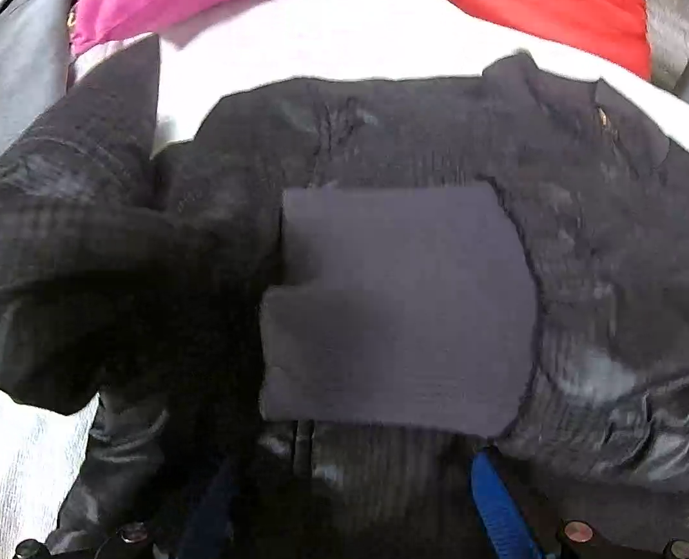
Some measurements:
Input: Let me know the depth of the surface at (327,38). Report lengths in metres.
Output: 0.344 m
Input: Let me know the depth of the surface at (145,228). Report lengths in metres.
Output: 0.101 m
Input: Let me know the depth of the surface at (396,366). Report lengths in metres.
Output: 0.120 m
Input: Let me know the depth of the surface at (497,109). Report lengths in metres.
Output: 0.224 m
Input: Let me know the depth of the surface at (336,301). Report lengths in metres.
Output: 0.130 m
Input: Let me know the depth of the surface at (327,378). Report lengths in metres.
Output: 0.119 m
